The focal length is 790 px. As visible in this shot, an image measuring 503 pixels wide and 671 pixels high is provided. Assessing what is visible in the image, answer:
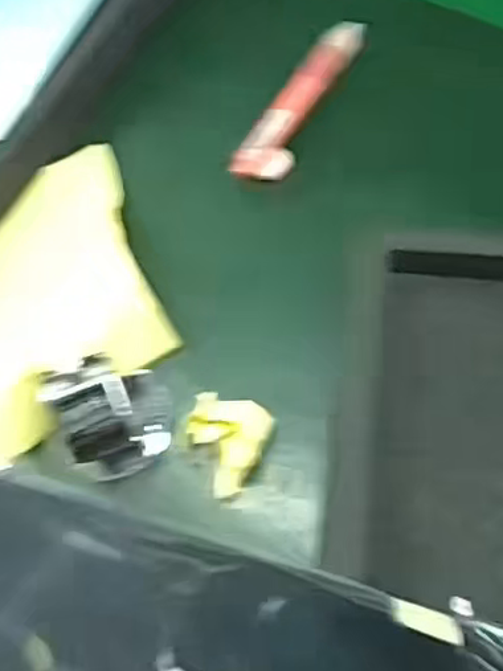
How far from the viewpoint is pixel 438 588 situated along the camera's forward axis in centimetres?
32.8

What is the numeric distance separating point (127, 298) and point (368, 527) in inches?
5.63

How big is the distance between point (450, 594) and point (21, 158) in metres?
0.29

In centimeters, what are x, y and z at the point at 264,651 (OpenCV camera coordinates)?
(0.5, 10.2, 27.1)

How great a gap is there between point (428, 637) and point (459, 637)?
12 millimetres

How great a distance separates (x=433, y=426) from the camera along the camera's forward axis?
1.156 ft

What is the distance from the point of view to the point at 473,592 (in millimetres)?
327

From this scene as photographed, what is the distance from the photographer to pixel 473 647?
27.5 cm

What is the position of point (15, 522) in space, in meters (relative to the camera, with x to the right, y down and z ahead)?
(-0.084, 0.066, 0.300)

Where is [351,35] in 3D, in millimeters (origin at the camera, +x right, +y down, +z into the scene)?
(56, -169, 427)

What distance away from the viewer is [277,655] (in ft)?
0.89

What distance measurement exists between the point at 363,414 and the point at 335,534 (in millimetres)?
49

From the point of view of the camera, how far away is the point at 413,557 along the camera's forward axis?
33.1 cm

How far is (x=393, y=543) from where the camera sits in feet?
1.08

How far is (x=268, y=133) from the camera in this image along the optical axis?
1.330ft

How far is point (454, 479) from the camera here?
344 millimetres
